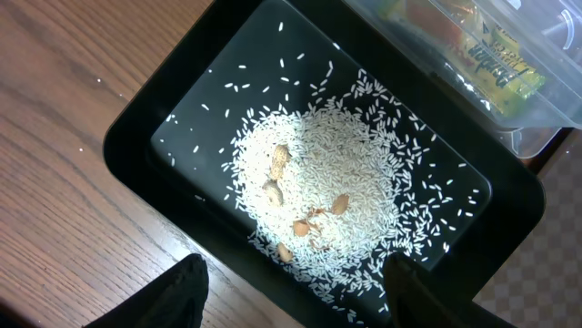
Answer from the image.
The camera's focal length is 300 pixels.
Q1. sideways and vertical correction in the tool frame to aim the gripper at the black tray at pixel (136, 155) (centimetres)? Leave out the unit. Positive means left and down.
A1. 11.9, 2.0

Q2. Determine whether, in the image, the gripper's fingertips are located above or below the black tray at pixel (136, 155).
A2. below

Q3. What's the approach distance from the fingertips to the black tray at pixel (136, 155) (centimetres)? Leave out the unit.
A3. 13.4

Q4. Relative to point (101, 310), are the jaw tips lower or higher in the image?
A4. higher

